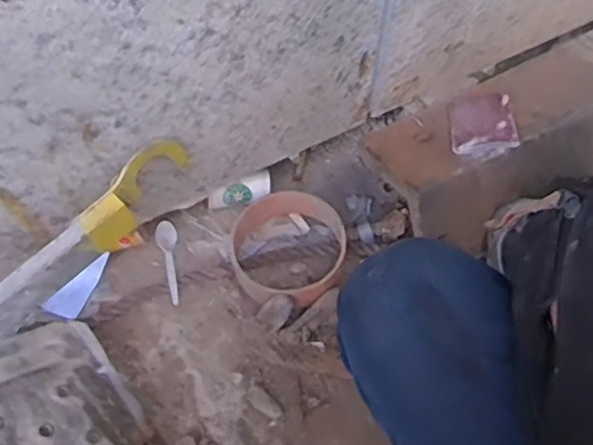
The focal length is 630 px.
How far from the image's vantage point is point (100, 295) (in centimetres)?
90.7

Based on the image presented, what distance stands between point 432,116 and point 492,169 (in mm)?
139

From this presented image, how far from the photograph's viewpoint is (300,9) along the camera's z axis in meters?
0.64

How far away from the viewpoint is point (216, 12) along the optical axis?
58.9 centimetres

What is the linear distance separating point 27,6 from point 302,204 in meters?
0.52

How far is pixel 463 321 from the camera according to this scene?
0.41 meters

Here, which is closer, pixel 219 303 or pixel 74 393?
pixel 74 393

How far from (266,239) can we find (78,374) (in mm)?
344

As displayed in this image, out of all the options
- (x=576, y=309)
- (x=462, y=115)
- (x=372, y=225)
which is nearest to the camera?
(x=576, y=309)

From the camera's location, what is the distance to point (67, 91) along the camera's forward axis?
57.4 cm

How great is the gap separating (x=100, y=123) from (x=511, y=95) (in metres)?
0.54

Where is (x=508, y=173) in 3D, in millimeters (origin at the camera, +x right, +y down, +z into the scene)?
(263, -60, 795)

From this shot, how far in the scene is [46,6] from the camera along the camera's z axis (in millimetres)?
491

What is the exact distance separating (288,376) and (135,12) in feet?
1.69

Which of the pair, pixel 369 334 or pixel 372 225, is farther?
pixel 372 225

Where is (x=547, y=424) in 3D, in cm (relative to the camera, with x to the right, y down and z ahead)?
(15.6, 12.6, 40.0)

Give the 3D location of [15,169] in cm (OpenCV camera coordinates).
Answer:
(-28.9, -5.4, 63.5)

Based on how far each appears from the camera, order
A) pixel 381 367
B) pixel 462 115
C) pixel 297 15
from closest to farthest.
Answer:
pixel 381 367 < pixel 297 15 < pixel 462 115

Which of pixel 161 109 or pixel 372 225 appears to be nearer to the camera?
pixel 161 109

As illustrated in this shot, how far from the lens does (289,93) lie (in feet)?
2.49

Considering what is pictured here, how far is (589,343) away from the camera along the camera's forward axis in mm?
391

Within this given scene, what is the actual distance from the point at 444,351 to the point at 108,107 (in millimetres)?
401

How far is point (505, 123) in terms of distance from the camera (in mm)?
802
